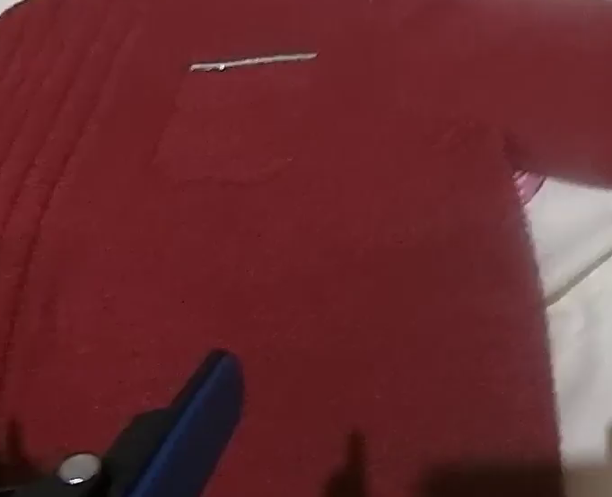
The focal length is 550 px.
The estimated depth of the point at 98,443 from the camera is 21.7 cm.
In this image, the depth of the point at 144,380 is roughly 22.9 cm.
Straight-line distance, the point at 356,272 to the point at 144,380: 10.6 cm.
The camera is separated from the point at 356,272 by 24.0 cm.
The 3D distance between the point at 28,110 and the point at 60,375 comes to 19.2 cm.
